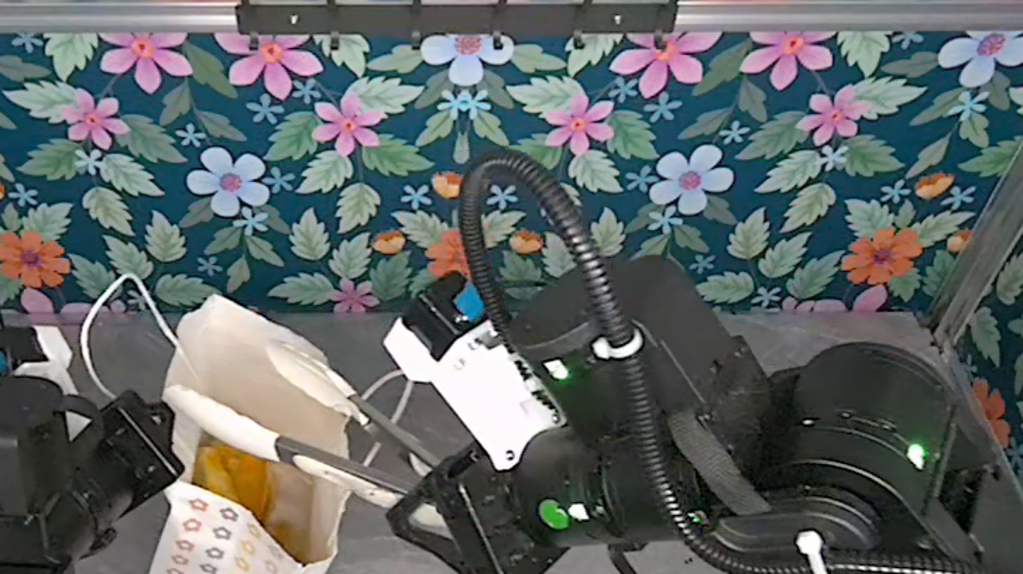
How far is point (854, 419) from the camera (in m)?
0.368
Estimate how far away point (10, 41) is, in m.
0.990
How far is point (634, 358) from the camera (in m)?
0.374
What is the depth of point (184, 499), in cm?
74.4
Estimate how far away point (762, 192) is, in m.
1.138
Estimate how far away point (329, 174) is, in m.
1.116
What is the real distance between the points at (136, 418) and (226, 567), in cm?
16.6
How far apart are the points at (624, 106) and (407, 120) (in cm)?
22.3
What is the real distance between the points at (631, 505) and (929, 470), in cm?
11.5
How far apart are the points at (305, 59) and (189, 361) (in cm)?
35.6
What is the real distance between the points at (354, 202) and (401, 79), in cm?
16.0
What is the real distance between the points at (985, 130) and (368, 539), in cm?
76.4
